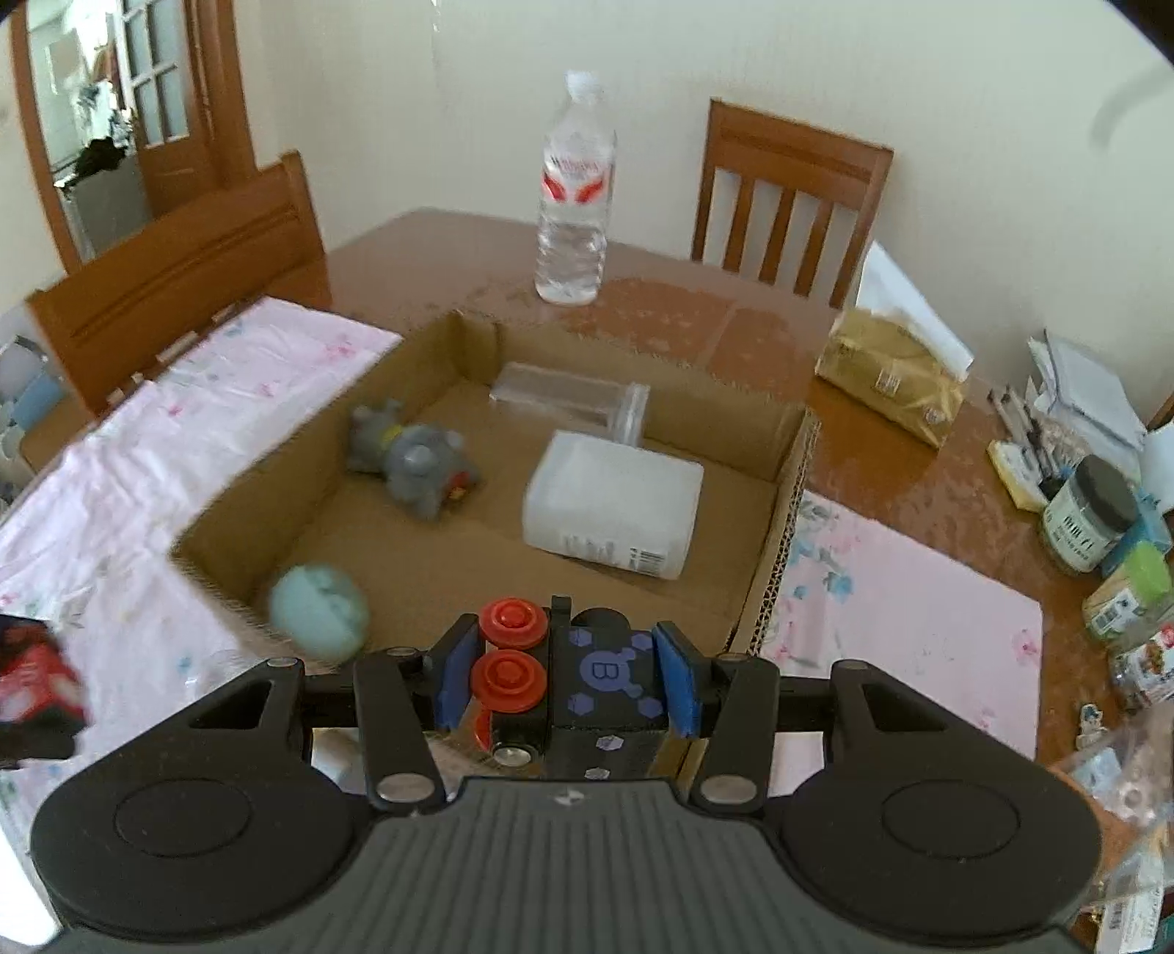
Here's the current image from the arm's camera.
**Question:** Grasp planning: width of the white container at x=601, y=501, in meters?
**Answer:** 0.084

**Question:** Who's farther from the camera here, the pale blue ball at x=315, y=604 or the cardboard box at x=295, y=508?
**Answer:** cardboard box

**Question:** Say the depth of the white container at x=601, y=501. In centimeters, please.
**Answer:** 27.0

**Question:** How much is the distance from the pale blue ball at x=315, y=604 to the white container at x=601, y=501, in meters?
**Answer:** 0.151

